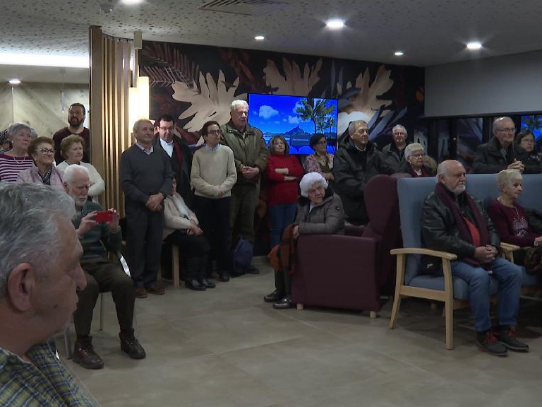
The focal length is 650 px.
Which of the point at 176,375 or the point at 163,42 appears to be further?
the point at 163,42

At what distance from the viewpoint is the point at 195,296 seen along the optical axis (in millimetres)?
5746

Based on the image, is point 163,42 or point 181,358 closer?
point 181,358

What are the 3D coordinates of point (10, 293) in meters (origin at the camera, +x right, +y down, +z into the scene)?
(-0.40, 0.14, 1.02)

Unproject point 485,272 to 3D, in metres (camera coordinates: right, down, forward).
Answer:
(1.37, 0.44, 4.14)

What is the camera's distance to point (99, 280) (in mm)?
4056

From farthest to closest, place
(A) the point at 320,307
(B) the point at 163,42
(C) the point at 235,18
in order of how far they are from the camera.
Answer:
(B) the point at 163,42
(C) the point at 235,18
(A) the point at 320,307

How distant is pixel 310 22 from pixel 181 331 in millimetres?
3487

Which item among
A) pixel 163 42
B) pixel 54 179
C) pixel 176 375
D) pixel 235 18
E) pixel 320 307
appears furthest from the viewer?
pixel 163 42

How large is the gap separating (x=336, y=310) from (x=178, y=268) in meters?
1.72

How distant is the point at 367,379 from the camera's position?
361cm

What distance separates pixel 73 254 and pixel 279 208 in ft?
19.3

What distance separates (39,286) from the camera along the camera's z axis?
1.05 metres

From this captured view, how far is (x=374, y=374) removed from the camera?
145 inches

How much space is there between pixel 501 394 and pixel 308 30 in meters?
4.64

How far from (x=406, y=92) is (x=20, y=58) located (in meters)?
5.42

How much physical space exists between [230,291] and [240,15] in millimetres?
2564

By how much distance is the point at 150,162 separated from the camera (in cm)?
570

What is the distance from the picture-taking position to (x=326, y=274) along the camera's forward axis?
4998 mm

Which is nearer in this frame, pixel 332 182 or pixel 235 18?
pixel 235 18

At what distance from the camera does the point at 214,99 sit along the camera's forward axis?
7.88 m

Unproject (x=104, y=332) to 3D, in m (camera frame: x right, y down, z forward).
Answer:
(-1.18, 0.91, 4.63)

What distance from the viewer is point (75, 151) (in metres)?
4.87
